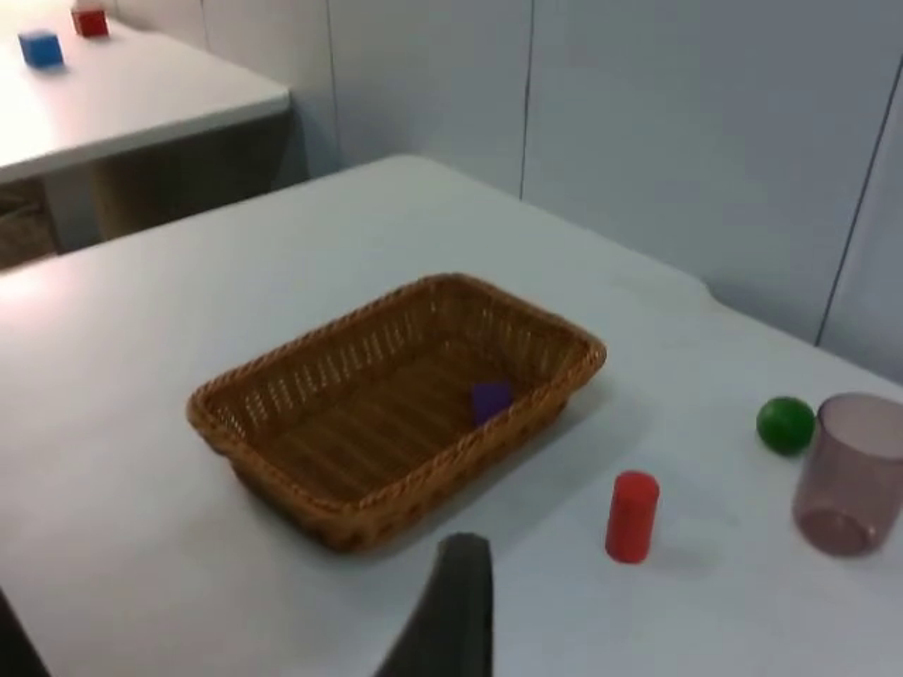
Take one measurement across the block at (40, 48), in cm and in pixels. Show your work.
True size ~ 6.1 cm
Edges: (38, 32), (43, 68)
Apparent size = sqrt((43 - 38)**2 + (68 - 32)**2) = 36 px
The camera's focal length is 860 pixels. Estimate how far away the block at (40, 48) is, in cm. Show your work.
Distance = focal length * true size / apparent size = 860 * 6.1 / 36 = 145.7 cm
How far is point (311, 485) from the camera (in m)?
0.630
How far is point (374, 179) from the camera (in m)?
1.131
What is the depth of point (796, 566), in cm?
58.1
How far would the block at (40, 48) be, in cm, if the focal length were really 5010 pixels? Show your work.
Distance = focal length * true size / apparent size = 5010 * 6.1 / 36 = 848.9 cm
